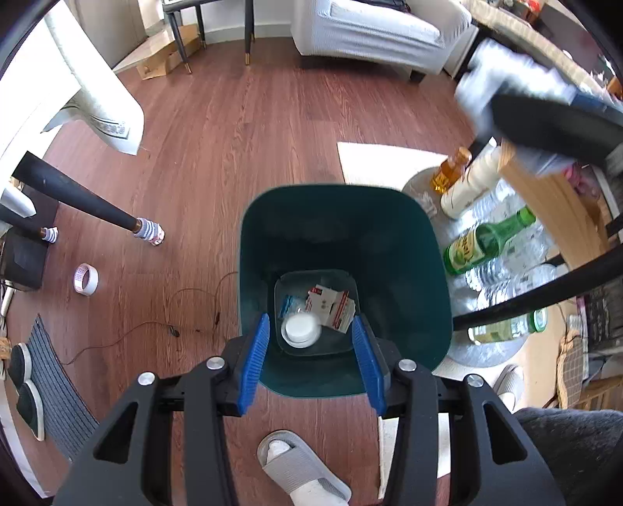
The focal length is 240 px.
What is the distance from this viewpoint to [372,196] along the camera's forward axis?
0.281 metres

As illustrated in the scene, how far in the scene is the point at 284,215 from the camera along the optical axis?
0.302 meters

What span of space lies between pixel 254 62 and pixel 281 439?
1.385 m

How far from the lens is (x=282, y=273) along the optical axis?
0.501 m

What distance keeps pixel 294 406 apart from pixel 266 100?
36.61 inches

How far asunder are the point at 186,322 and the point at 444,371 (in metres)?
0.612

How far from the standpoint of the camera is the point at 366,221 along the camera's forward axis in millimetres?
336

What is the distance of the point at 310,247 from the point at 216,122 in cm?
59.1

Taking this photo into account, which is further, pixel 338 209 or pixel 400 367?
pixel 338 209

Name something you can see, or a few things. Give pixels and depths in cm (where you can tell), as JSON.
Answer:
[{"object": "white lid", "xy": [301, 330]}, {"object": "green bottle", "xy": [483, 243], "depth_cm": 30.7}, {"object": "dark green bin", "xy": [409, 249], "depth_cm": 30.9}, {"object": "pale rug", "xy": [382, 164], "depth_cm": 64.5}, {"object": "small carton", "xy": [331, 308], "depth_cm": 48.1}]

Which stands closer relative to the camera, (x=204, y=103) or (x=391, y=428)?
(x=391, y=428)

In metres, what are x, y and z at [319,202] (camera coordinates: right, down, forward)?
(0.013, -0.069, 0.291)

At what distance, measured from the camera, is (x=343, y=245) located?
420 mm

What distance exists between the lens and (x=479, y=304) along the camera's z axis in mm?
386

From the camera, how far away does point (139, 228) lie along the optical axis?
0.434 m

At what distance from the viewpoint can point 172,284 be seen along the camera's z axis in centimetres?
48.7

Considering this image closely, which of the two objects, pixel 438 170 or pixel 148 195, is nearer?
pixel 438 170

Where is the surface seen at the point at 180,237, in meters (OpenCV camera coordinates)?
(-0.315, -0.050, 0.526)
